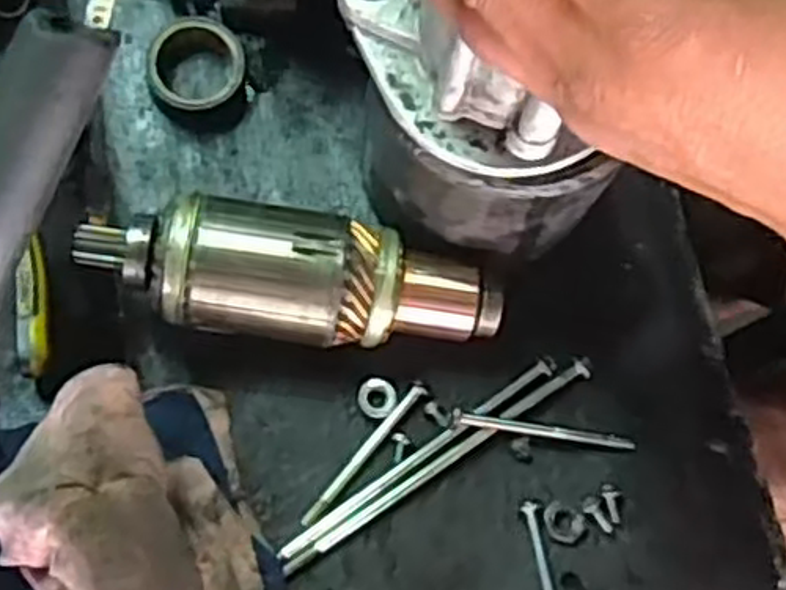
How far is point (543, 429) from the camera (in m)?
0.439
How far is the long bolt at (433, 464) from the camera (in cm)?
43.9
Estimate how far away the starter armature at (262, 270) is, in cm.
44.2
